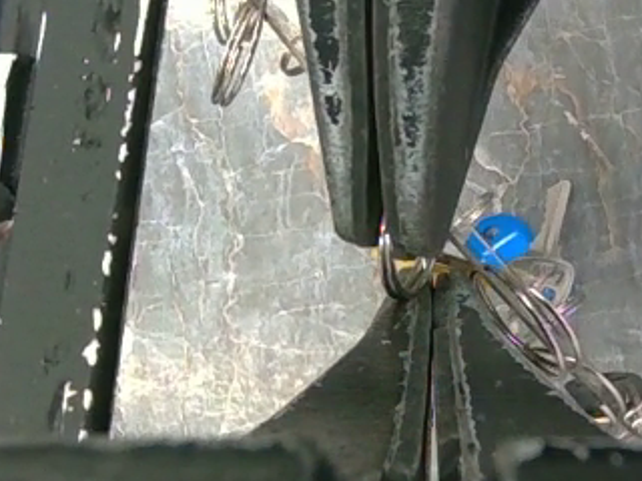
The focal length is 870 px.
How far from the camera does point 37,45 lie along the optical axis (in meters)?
0.339

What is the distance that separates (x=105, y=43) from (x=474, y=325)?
257 mm

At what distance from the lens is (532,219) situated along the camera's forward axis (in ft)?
0.992

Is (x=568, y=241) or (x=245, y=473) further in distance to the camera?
(x=568, y=241)

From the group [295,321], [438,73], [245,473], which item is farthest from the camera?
[295,321]

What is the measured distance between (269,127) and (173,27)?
0.175 feet

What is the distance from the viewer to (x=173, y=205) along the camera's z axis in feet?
1.081

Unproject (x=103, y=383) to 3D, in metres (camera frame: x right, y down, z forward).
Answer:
(-0.078, 0.052, 0.334)

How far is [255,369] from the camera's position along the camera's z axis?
0.323 meters

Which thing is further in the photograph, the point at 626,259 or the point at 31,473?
the point at 626,259

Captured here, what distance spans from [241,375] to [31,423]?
0.262 ft

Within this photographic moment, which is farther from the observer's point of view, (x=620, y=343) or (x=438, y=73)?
(x=620, y=343)

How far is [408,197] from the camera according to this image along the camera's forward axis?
0.108 m

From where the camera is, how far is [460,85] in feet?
0.343

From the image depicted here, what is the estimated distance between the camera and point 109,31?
335mm

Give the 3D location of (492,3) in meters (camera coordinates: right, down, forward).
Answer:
(0.023, -0.032, 0.113)

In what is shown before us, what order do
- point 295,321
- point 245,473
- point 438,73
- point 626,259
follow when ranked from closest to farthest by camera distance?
point 245,473
point 438,73
point 626,259
point 295,321

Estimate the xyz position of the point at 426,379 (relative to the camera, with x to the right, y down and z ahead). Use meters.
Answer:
(0.012, 0.016, 0.097)

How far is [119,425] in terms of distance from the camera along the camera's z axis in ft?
1.093

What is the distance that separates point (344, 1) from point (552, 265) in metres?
0.223

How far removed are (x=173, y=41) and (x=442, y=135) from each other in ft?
0.804

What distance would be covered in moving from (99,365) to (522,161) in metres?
0.171

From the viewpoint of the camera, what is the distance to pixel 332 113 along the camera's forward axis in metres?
0.105
